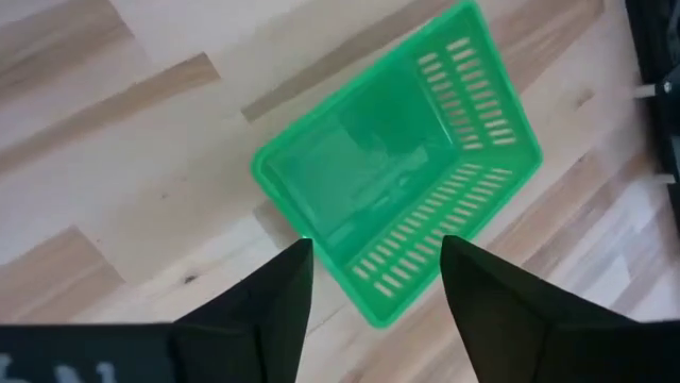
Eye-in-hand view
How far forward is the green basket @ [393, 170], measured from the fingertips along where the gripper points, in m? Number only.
0.145
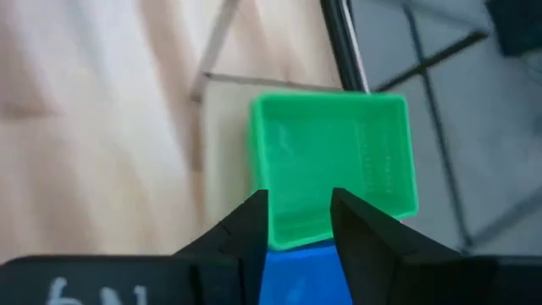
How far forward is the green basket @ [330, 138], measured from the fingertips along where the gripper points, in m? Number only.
0.200
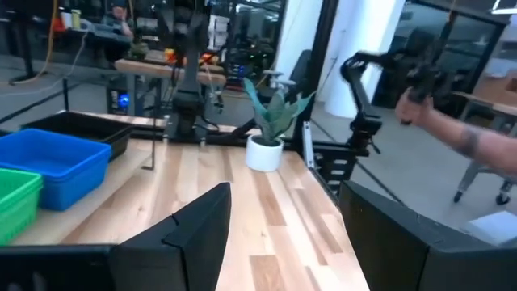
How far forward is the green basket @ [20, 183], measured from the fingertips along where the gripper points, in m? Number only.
0.209
